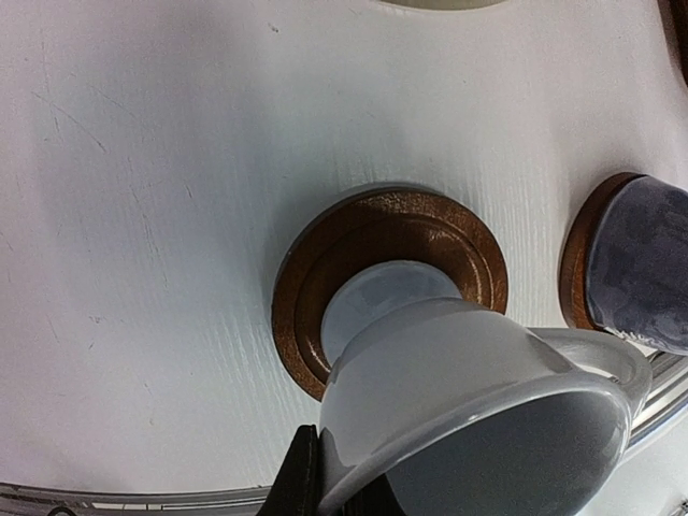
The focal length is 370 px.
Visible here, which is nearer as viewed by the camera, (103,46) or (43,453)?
(103,46)

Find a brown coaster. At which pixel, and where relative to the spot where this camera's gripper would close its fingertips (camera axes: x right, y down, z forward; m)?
[323, 274], offset (-0.004, -0.044, 0.053)

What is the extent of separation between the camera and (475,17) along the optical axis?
0.436 feet

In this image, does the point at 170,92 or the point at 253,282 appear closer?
the point at 170,92

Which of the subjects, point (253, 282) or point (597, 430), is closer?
point (597, 430)

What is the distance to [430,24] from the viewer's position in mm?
132

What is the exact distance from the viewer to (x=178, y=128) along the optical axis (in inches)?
5.19

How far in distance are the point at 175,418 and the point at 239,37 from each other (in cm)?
18.4

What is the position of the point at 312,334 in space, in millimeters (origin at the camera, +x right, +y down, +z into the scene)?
(-9, 35, 152)

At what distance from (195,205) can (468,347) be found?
4.53 inches

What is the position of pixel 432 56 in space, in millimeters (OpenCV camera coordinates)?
(42, -83, 136)

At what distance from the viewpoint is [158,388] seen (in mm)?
161

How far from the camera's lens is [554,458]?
0.085 meters

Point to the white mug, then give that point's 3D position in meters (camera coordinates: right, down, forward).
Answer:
[473,398], at (0.024, 0.025, 0.056)

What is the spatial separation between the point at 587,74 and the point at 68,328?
29.6cm

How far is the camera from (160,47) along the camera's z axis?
4.78 inches

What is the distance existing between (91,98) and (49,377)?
5.83 inches

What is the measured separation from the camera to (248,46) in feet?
0.416

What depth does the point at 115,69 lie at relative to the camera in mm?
121
